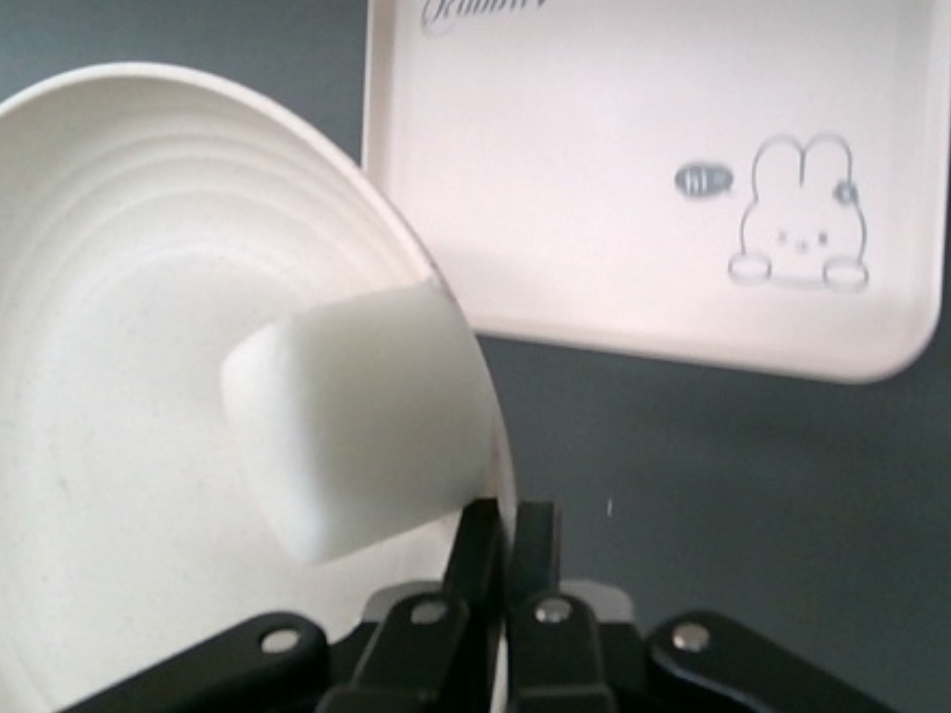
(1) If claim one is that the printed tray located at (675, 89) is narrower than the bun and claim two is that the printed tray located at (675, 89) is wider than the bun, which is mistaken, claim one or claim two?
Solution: claim one
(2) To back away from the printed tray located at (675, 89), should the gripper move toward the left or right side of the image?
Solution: left
